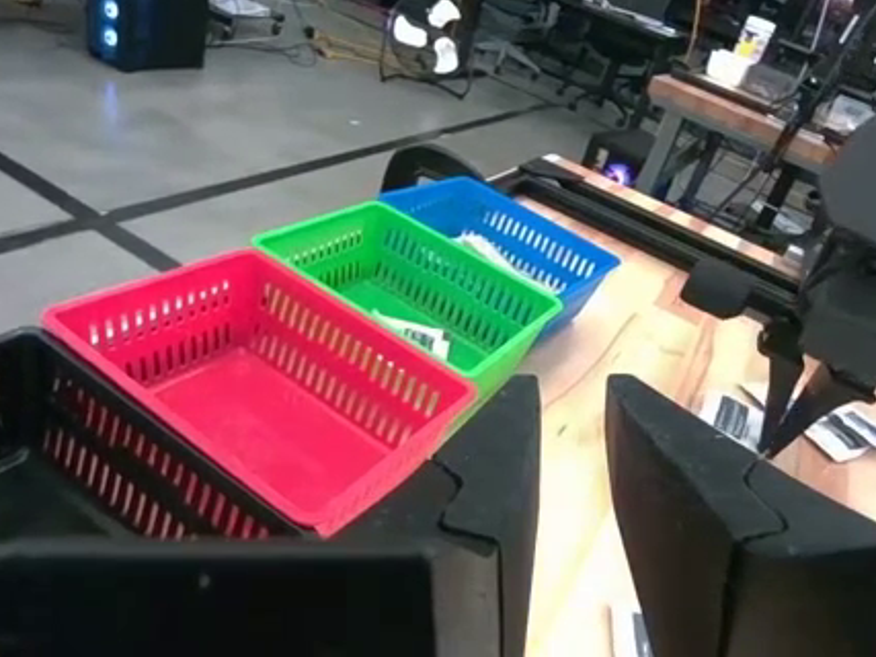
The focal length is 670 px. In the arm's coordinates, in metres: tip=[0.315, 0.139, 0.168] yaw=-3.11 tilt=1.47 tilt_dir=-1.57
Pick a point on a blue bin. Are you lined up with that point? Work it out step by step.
Blue bin: at (458, 206)
Spot straight below the gripper: below the image
Gap right in the image ≈ -0.028 m
Gap up in the image ≈ 0.432 m
Image right, in the arm's axes = (cos(yaw), sin(yaw)) = (cos(-3.11), sin(-3.11)) = (-1.000, -0.032)
Image up, in the arm's axes = (-sin(yaw), cos(yaw)) = (0.032, -1.000)
Move = gap right × image right + gap up × image up = -0.028 × (-1.000, -0.032) + 0.432 × (0.032, -1.000) = (0.042, -0.431) m
Target = tip + move = (0.315, 0.139) + (0.042, -0.431) = (0.357, -0.292) m
Length of the move = √(0.042² + (-0.431)²) = 0.433 m
Lined up (within 0.02 m)? 0.433 ≥ 0.02, so no
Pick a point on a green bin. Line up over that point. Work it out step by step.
Green bin: at (403, 274)
Spot straight below the gripper: below the image
Gap right in the image ≈ -0.055 m
Gap up in the image ≈ 0.326 m
Image right, in the arm's axes = (cos(yaw), sin(yaw)) = (cos(-3.11), sin(-3.11)) = (-1.000, -0.032)
Image up, in the arm's axes = (-sin(yaw), cos(yaw)) = (0.032, -1.000)
Move = gap right × image right + gap up × image up = -0.055 × (-1.000, -0.032) + 0.326 × (0.032, -1.000) = (0.065, -0.324) m
Target = tip + move = (0.315, 0.139) + (0.065, -0.324) = (0.380, -0.185) m
Length of the move = √(0.065² + (-0.324)²) = 0.330 m
Lined up to begin with (within 0.02 m)? 0.330 ≥ 0.02, so no
